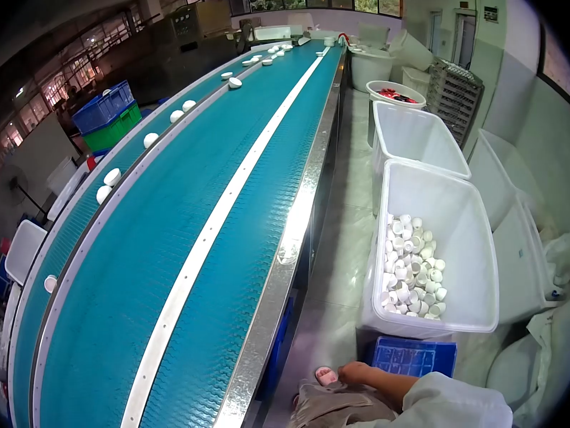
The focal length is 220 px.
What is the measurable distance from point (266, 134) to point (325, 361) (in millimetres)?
1257

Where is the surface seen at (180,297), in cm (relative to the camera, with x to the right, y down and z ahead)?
(-27.2, 21.6, 49.9)

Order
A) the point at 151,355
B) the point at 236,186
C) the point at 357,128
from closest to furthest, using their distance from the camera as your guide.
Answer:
1. the point at 151,355
2. the point at 236,186
3. the point at 357,128

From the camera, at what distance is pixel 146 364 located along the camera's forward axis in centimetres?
37.6

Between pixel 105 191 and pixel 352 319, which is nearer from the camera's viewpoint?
pixel 105 191

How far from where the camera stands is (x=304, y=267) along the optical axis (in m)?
1.140

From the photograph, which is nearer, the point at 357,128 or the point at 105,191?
the point at 105,191

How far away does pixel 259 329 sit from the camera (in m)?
0.405

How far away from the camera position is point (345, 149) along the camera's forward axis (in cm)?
215.8

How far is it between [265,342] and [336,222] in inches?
49.36

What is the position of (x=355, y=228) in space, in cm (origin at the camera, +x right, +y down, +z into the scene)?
(53.1, 10.9, 160.8)

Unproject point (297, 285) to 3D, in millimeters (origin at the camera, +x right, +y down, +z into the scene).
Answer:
(69, 373, 1107)

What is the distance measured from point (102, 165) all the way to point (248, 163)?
3.260 feet

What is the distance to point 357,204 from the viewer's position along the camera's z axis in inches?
68.64

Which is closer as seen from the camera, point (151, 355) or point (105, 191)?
point (151, 355)

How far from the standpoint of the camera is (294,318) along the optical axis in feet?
3.403

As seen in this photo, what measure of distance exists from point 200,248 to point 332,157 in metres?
1.311

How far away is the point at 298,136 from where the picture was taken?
0.908 meters

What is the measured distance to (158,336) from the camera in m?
0.428

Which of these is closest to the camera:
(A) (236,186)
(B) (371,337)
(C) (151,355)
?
(C) (151,355)

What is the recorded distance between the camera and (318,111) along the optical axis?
1.054 meters

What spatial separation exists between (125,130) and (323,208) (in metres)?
1.832

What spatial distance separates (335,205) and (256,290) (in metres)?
1.213
